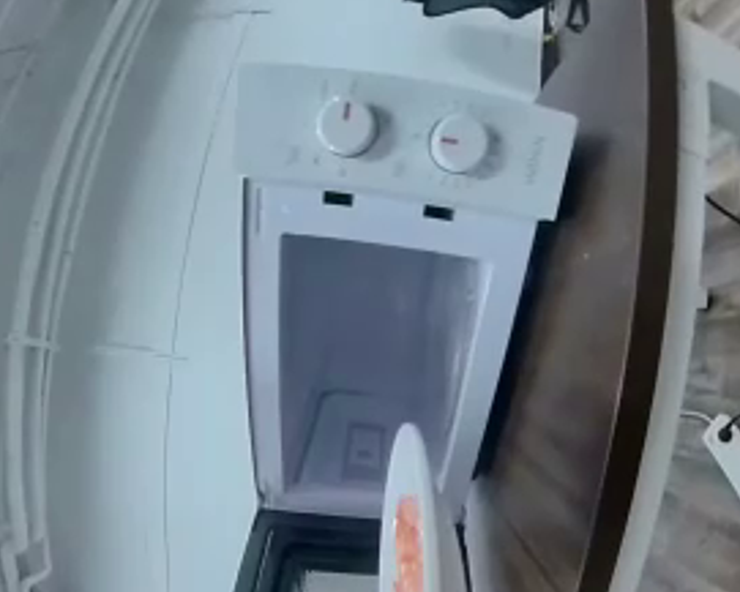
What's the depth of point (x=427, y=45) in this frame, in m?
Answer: Approximately 2.630 meters
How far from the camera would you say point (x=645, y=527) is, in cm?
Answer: Approximately 19.7 centimeters
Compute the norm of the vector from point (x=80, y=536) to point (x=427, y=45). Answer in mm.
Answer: Approximately 3846 millimeters
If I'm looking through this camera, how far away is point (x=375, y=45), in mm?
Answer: Approximately 2679 millimeters
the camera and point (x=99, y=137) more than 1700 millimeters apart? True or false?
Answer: True
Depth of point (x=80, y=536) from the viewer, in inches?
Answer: Approximately 85.2 inches
